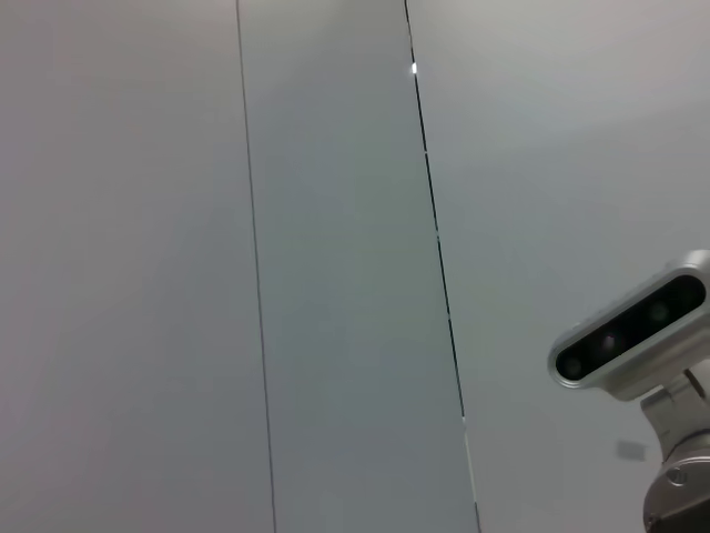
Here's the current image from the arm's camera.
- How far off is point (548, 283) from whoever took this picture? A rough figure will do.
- Estimated at 86 centimeters.
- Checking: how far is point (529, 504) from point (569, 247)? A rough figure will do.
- roughly 32 centimeters
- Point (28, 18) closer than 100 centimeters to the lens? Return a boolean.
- true
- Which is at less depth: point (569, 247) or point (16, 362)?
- Point (16, 362) is closest.
